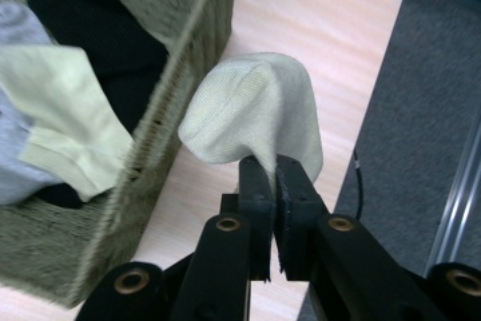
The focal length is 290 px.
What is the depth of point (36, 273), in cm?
17.6
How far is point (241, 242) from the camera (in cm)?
6.6
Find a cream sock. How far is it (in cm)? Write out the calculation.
Location: (79, 143)
Edge pixels: (19, 46), (99, 192)
Apparent size = √((99 - 19)² + (192 - 46)²) = 166 px
Actual size ≈ 14.2 cm
Distance = focal length · actual size / apparent size = 290 · 14.2 / 166 = 24.8 cm
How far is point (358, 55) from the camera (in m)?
0.309
